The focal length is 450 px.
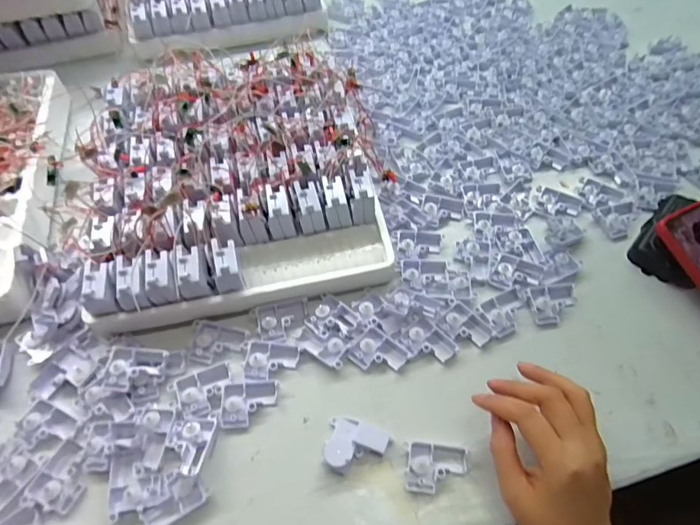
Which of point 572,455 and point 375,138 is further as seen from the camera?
point 375,138

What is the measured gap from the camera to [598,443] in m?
0.30

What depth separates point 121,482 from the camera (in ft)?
1.15

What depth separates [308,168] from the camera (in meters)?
0.45

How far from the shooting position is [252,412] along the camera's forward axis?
37.6cm

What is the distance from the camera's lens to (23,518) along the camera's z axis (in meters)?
0.34

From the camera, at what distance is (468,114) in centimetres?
57.6

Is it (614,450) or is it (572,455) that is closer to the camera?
(572,455)

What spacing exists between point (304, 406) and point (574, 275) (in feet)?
0.96

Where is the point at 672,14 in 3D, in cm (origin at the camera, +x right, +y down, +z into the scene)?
(51.2, -39.1, 70.1)

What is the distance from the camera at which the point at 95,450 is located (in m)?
0.36

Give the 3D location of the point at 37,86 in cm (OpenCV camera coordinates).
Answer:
(-38.5, -21.7, 58.9)

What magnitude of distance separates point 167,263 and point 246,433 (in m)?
0.16

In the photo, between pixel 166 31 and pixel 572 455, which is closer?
pixel 572 455

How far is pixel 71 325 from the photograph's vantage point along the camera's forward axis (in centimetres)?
42.5

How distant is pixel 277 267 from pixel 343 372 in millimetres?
120

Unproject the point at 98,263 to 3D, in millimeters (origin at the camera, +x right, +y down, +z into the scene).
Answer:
(-218, 2, 404)

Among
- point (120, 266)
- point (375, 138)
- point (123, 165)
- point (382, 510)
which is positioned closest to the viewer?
point (382, 510)

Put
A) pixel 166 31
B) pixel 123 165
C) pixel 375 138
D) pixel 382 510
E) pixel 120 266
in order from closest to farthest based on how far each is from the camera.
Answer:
pixel 382 510 → pixel 120 266 → pixel 123 165 → pixel 375 138 → pixel 166 31

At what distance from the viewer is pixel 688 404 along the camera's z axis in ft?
1.20

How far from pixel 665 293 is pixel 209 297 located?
1.416 ft

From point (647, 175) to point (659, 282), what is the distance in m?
0.15
